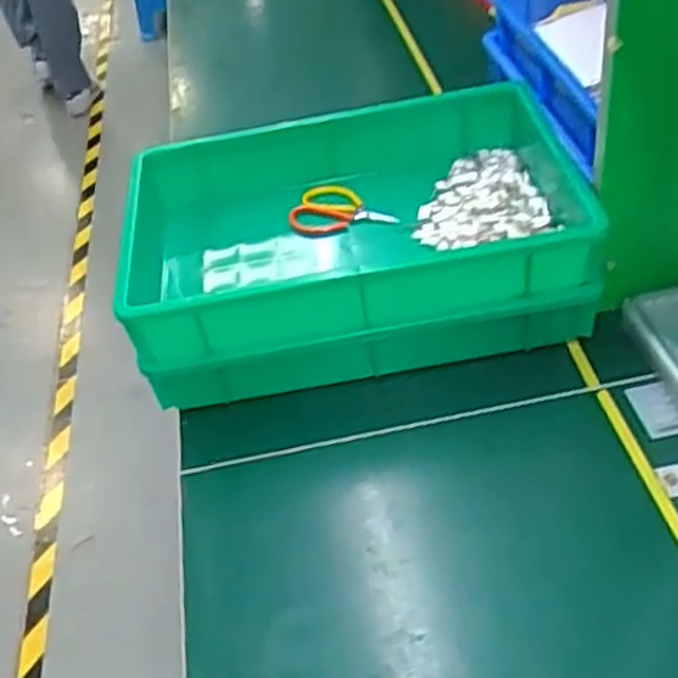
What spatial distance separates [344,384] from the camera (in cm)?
83.1

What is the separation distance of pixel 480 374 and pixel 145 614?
3.830 feet

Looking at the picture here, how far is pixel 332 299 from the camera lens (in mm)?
745

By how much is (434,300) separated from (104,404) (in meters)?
1.33

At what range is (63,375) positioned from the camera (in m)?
2.17

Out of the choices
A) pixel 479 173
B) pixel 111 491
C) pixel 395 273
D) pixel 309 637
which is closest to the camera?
pixel 309 637

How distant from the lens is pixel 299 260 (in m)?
0.85

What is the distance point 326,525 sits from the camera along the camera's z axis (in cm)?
70.5

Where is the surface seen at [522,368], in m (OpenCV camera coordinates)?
(0.175, 0.028, 0.815)

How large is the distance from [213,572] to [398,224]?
15.97 inches

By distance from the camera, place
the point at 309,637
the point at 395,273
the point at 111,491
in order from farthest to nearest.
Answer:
the point at 111,491, the point at 395,273, the point at 309,637

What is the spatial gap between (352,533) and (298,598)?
0.246ft

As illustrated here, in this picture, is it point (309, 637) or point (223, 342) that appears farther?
point (223, 342)

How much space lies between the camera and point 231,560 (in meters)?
0.68

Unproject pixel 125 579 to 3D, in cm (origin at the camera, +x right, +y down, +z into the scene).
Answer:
(-44.2, 49.8, 173.6)

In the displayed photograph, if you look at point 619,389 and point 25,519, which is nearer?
point 619,389

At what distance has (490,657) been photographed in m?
0.62

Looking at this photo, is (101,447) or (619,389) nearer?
(619,389)

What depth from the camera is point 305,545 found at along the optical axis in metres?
0.69

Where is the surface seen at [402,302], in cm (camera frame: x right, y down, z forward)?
(5.7, -3.2, 75.5)

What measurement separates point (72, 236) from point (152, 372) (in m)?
1.88

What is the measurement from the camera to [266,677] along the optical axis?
23.84 inches

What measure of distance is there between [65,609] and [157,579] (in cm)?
19.2
